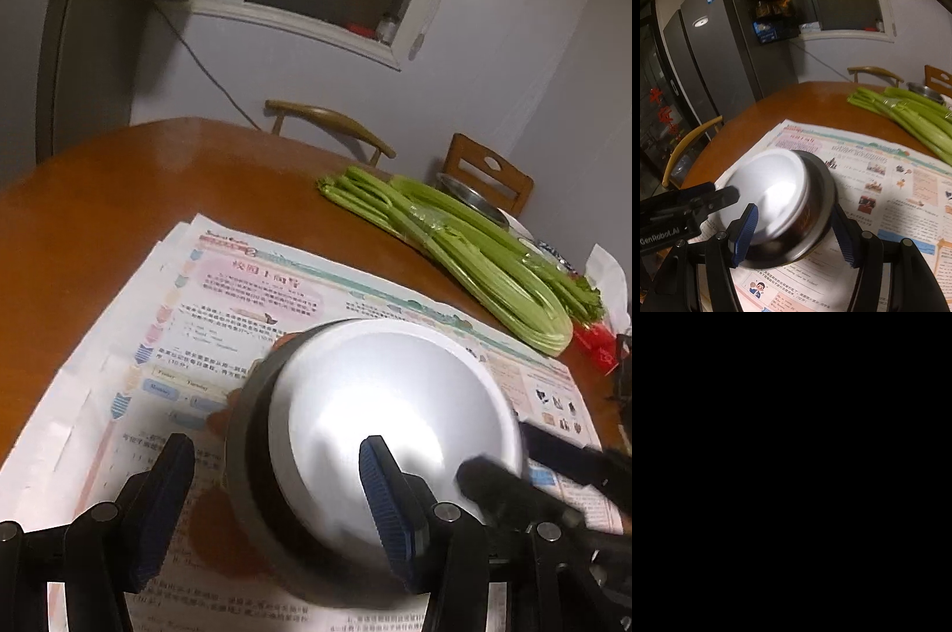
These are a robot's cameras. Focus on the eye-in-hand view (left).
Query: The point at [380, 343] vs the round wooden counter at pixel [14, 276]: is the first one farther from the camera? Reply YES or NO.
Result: NO.
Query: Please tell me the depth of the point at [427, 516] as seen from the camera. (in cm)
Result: The distance from the camera to the point at [427, 516] is 7.3 centimeters.
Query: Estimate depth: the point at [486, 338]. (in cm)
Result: The camera is separated from the point at [486, 338] by 38.2 centimeters.
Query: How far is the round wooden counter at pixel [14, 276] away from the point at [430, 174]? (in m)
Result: The segment joining the round wooden counter at pixel [14, 276] and the point at [430, 174] has a length of 1.511 meters.
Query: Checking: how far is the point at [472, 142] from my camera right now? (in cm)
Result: The point at [472, 142] has a depth from the camera of 110.4 centimeters.
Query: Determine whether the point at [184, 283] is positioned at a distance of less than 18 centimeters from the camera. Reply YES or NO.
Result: NO.
